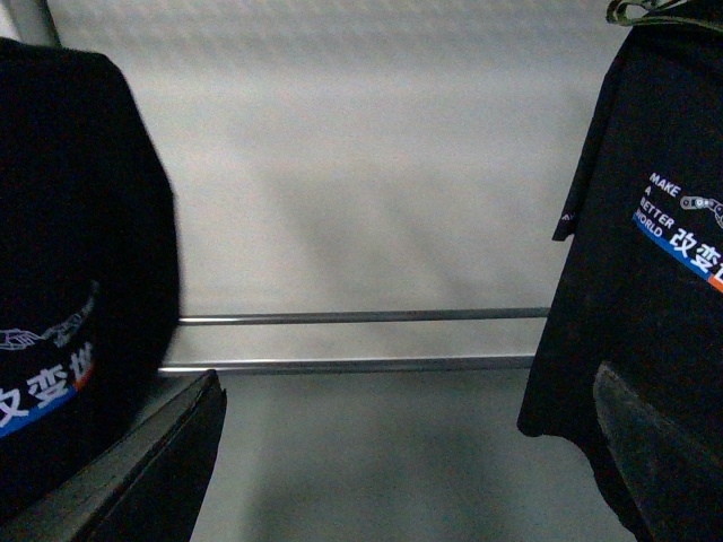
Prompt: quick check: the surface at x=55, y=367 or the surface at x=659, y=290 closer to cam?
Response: It looks like the surface at x=55, y=367 is nearer.

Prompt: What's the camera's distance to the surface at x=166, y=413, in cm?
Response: The depth is 8.0 cm.

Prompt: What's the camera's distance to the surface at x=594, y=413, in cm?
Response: I'd say 9.4 cm.

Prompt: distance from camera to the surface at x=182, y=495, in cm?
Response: About 8.0 cm.

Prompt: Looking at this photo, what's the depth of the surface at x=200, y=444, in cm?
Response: 8.5 cm from the camera.

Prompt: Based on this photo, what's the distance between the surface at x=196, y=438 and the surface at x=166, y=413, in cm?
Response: I'd say 0.8 cm.

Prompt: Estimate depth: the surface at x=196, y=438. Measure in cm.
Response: 8.4 cm or so.

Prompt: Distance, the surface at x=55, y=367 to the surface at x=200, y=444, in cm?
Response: It's about 36.0 cm.

